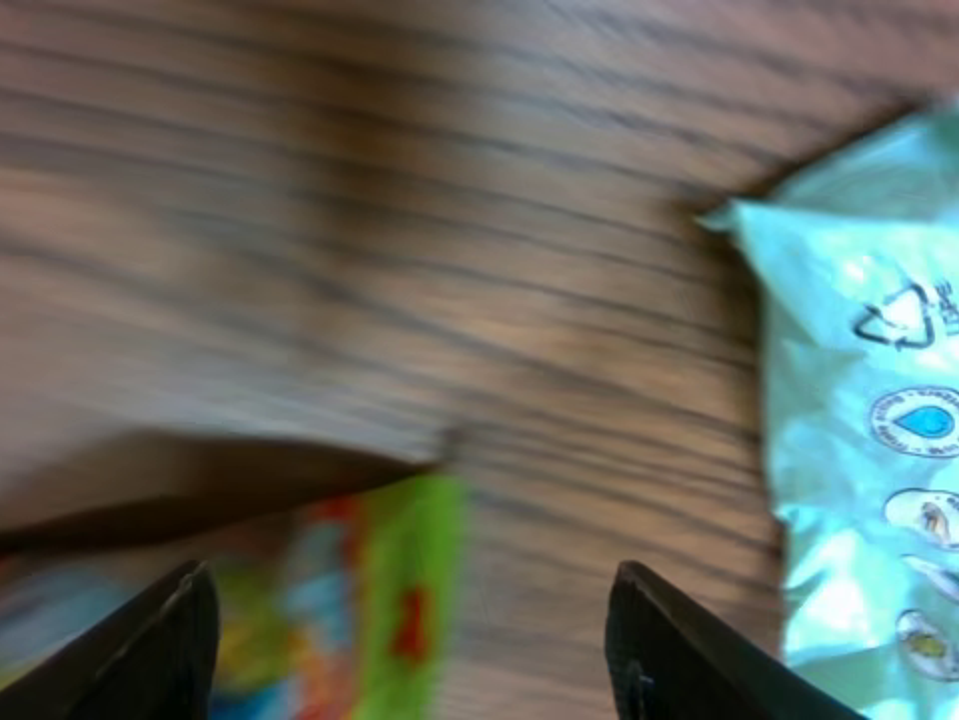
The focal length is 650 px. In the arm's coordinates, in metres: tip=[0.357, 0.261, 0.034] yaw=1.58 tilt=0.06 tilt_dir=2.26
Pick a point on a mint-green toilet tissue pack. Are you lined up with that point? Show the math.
Mint-green toilet tissue pack: pixel (898, 243)
Going straight down, the gripper lands at: (400, 453)
Error right in the image ≈ 0.077 m
Error up in the image ≈ 0.047 m
Image right, in the arm's axes = (cos(yaw), sin(yaw)) = (cos(1.58), sin(1.58)) = (-0.009, 1.000)
Image up, in the arm's axes = (-sin(yaw), cos(yaw)) = (-1.000, -0.009)
Move = error right × image right + error up × image up = 0.077 × (-0.009, 1.000) + 0.047 × (-1.000, -0.009) = (-0.048, 0.077) m
New position = tip + move = (0.357, 0.261) + (-0.048, 0.077) = (0.309, 0.338) m
Distance to move = √((-0.048)² + 0.077²) = 0.091 m
Lined up (within 0.02 m)? 0.091 ≥ 0.02, so no
